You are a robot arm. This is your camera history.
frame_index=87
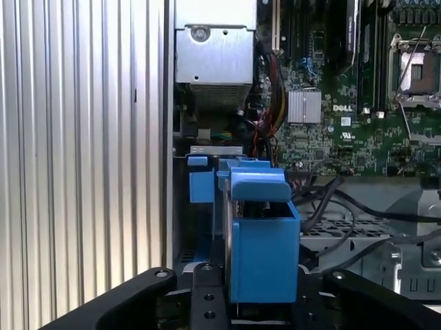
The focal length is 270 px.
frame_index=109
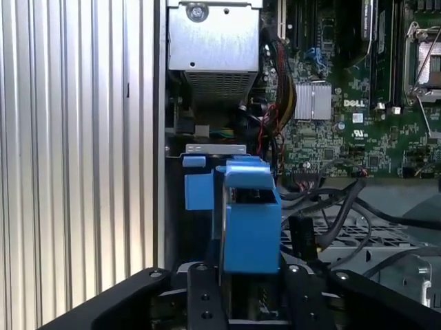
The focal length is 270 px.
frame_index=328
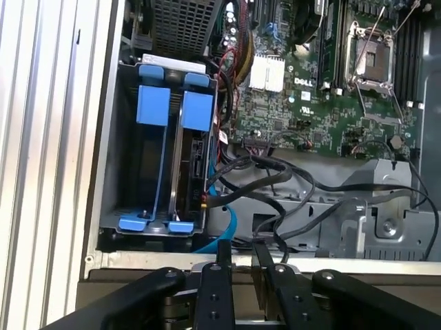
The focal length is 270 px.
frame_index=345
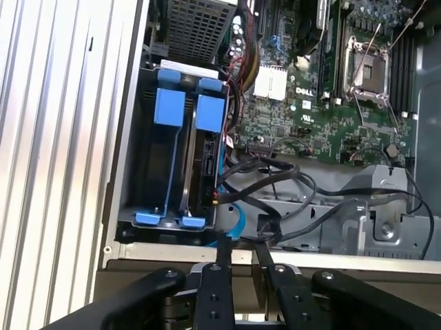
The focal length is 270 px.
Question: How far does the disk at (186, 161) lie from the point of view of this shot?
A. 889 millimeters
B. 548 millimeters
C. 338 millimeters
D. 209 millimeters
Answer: D

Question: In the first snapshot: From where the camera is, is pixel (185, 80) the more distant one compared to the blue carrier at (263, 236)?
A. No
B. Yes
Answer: B

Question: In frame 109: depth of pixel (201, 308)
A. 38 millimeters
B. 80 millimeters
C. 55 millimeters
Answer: B

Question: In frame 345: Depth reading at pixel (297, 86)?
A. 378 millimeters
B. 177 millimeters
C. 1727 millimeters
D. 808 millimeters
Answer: A

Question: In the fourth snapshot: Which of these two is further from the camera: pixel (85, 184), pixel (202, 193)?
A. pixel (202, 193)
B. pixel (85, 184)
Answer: B

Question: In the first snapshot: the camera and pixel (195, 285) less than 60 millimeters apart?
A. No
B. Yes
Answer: A

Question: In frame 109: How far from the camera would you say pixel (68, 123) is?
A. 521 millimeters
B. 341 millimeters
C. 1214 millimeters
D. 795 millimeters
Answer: B

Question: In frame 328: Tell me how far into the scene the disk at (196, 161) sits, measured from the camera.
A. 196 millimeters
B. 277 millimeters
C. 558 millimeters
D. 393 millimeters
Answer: A

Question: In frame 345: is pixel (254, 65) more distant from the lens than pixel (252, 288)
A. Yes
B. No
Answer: A

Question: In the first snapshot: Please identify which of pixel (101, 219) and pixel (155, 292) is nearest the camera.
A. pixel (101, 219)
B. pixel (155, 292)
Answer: B

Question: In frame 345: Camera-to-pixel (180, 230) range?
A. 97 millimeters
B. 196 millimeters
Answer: B

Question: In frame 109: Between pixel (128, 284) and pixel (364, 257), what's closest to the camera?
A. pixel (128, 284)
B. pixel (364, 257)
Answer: A

